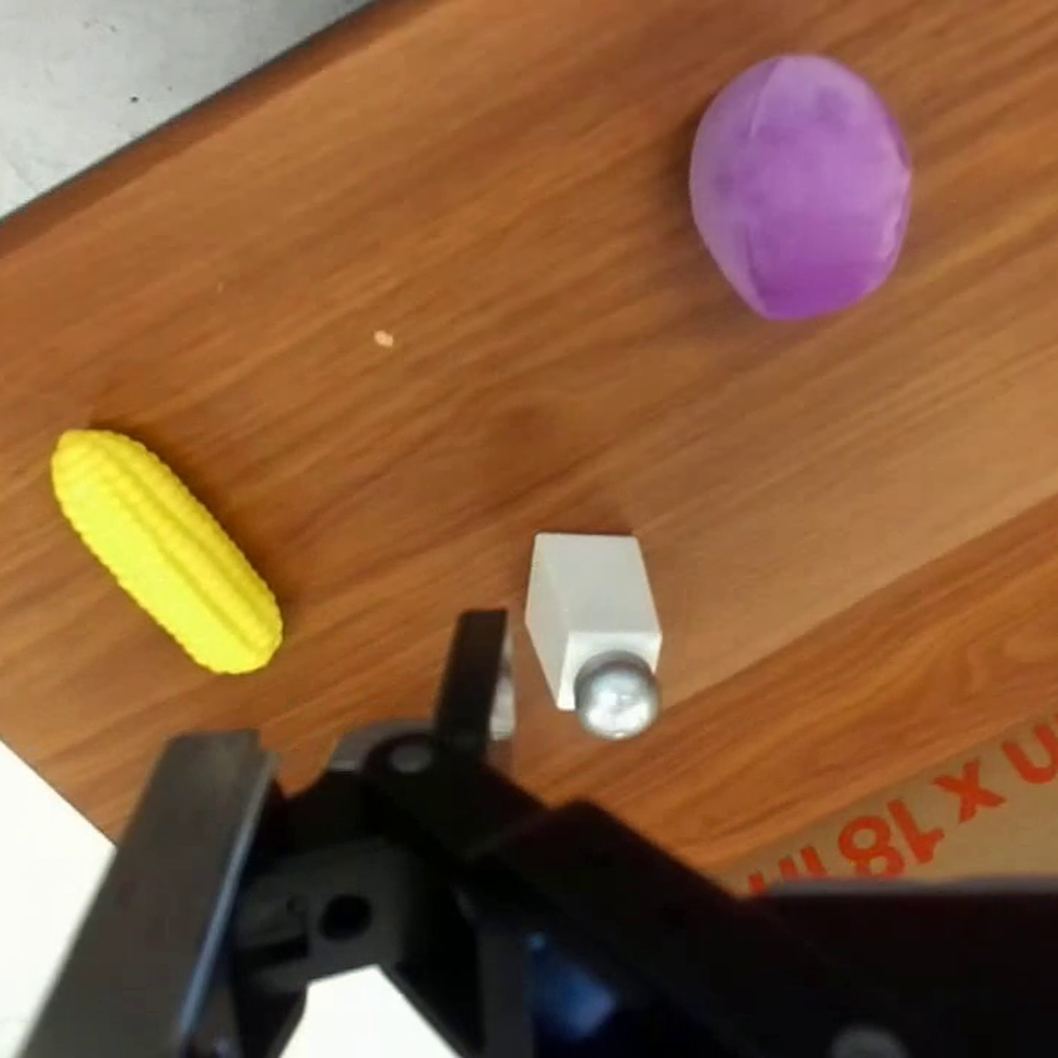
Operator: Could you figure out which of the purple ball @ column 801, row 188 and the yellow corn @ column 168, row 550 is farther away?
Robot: The yellow corn is further.
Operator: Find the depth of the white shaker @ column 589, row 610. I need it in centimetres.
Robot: Roughly 32.6 centimetres.
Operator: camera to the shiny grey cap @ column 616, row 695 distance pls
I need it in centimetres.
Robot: About 31.0 centimetres.
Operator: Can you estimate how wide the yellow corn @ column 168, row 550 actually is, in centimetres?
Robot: I'd estimate 3.2 centimetres.
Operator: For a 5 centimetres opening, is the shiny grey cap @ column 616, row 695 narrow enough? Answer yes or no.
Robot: yes
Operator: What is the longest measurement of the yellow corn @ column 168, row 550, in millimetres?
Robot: Maybe 89 millimetres.
